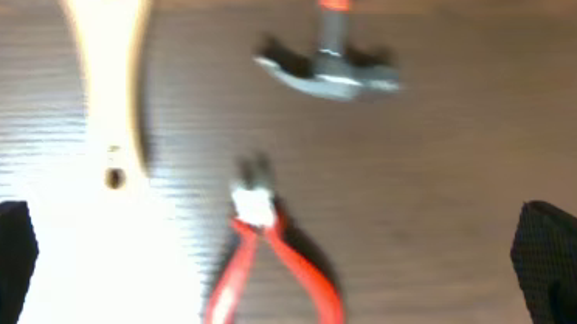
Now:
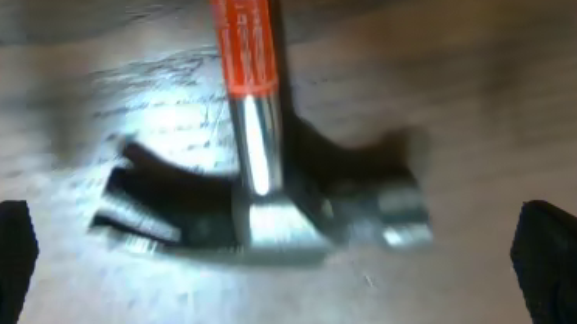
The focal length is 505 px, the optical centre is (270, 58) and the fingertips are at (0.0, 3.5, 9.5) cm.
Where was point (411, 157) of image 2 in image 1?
[393, 60]
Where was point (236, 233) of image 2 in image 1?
[312, 72]
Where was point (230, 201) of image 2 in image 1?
[309, 67]
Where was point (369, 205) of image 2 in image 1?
[375, 73]
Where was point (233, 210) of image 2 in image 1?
[313, 66]
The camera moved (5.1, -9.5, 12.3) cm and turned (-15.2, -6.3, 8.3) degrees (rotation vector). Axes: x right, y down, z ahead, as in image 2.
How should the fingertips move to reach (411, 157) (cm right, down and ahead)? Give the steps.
Match in image 1: (393, 60)
Lens distortion: small
With the camera's turn undone = (393, 60) rotated by (15.2, 6.3, -8.3) degrees = (449, -103)
Disparity in y = -103 - 157 = -260 px
Pixels from centre = -103 - 58 = -161 px
Depth = (focal length · move down - pixels from centre · move ahead) / disparity = (505 · (-9.5) - (-161) · 12.3) / (-260) = (-4797.5 - (-1980.3)) / (-260) = -2817.2 / (-260) = 10.8 cm
Right of the camera = (x - centre x) · depth / focal length = (411 - 270) · 10.8 / 505 = 3.0 cm
Down from the camera = (y - centre y) · depth / focal length = (157 - 58) · 10.8 / 505 = 2.1 cm
Offset = (right, down, depth) - fingertips = (3.0, 2.1, 10.8) - (0.0, 3.5, 9.5) = (3.0, -1.4, 1.3) cm
Is that point where the fingertips would close? no
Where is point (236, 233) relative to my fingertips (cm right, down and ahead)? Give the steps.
Match in image 1: (312, 72)
Lens distortion: small
With the camera's turn undone = (312, 72) rotated by (15.2, 6.3, -8.3) degrees = (363, -76)
Disparity in y = -76 - 233 = -309 px
Pixels from centre = -76 - 58 = -134 px
Depth = (focal length · move down - pixels from centre · move ahead) / disparity = (505 · (-9.5) - (-134) · 12.3) / (-309) = (-4797.5 - (-1648.2)) / (-309) = -3149.3 / (-309) = 10.2 cm
Right of the camera = (x - centre x) · depth / focal length = (236 - 270) · 10.2 / 505 = -0.7 cm
Down from the camera = (y - centre y) · depth / focal length = (233 - 58) · 10.2 / 505 = 3.5 cm
Offset = (right, down, depth) - fingertips = (-0.7, 3.5, 10.2) - (0.0, 3.5, 9.5) = (-0.7, 0.0, 0.7) cm
Is that point where the fingertips would close? maybe
